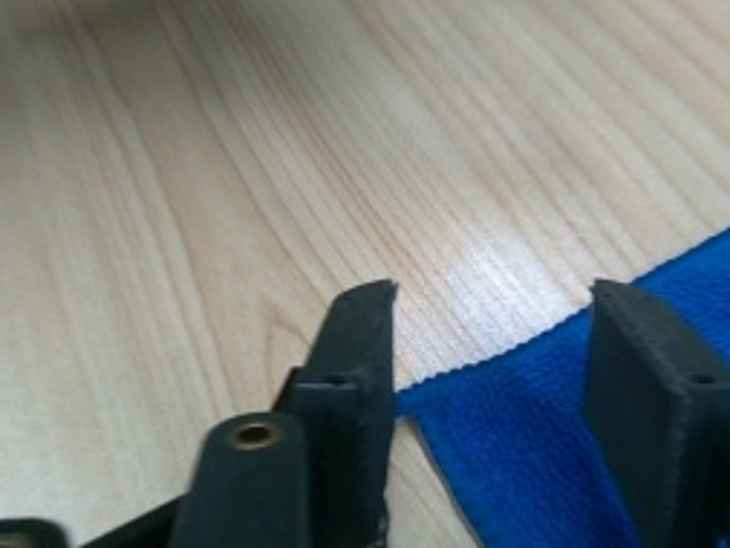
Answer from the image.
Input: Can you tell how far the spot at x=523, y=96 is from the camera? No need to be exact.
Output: approximately 16 cm
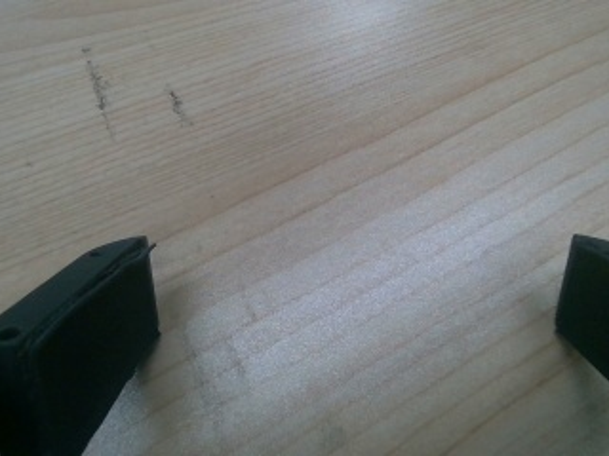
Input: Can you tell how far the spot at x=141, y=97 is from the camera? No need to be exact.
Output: approximately 13 cm
